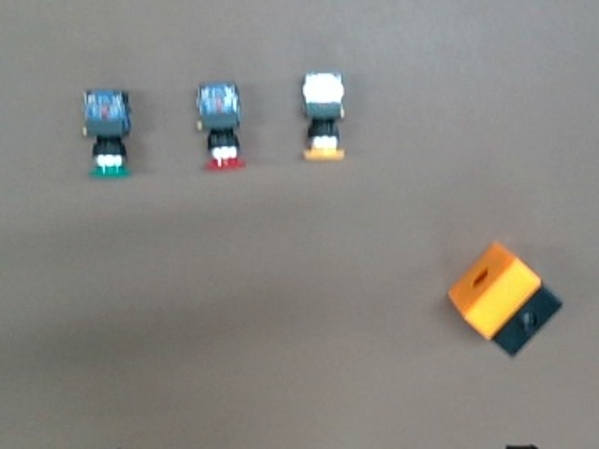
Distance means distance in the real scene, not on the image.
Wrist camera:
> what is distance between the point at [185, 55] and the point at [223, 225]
Approximately 6.4 inches
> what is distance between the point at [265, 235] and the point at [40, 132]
Approximately 9.1 inches
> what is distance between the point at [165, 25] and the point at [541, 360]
Approximately 19.8 inches
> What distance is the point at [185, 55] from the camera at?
Approximately 24.0 inches
